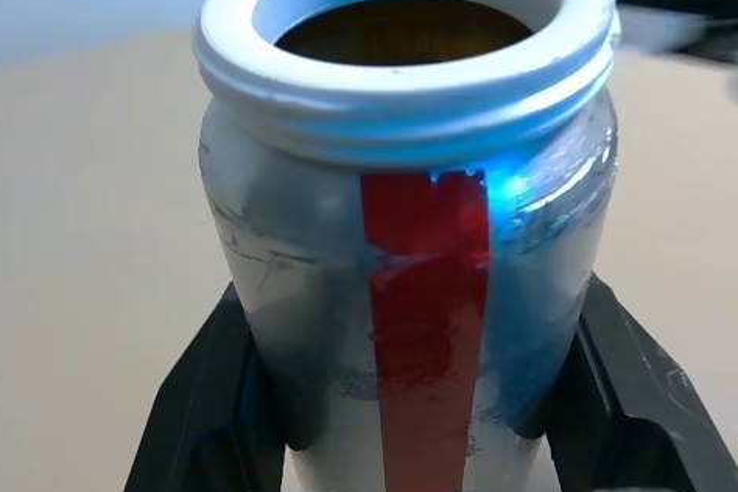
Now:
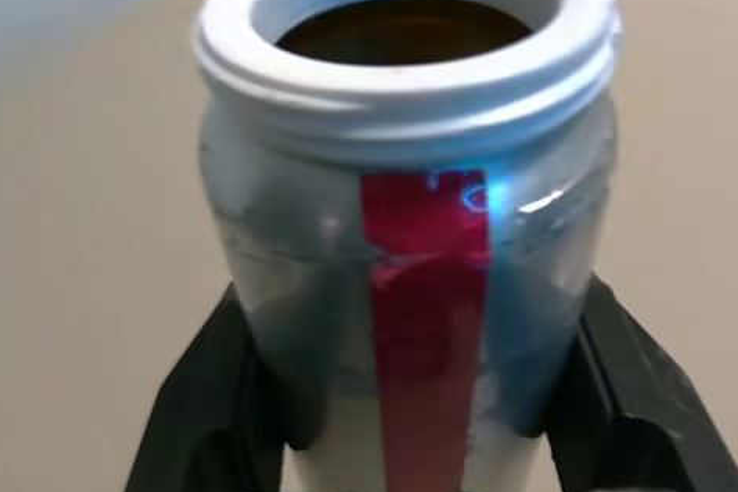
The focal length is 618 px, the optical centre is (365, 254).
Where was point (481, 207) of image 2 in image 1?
moved
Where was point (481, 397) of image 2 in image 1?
on the gripper
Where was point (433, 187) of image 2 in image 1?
moved
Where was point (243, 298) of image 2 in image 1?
on the gripper
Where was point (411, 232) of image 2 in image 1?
moved
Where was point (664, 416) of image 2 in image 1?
on the gripper
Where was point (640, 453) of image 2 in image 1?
on the gripper
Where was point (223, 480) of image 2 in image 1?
on the gripper
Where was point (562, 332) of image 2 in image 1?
on the gripper
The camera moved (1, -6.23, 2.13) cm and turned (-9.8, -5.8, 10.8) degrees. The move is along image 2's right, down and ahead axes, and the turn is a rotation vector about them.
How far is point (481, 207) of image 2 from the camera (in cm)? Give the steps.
Match in image 1: it moved, so can't triangulate
Depth by eye: about 6.4 cm
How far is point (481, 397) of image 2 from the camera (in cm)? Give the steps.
Match in image 1: it moves with the camera, so can't triangulate
Depth by eye: about 8.3 cm
